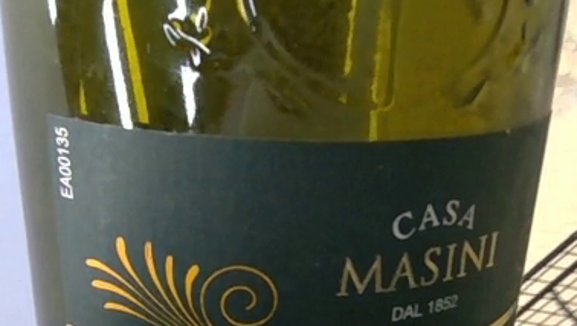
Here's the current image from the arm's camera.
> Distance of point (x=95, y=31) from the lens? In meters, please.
Roughly 0.071 m
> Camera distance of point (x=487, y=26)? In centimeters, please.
Roughly 7.2 cm
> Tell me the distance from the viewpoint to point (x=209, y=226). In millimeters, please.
Roughly 69 mm
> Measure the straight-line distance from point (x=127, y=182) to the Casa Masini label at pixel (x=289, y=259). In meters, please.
Roughly 0.019 m
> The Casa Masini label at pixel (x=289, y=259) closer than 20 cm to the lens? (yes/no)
Yes
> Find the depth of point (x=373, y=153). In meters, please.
Roughly 0.068 m
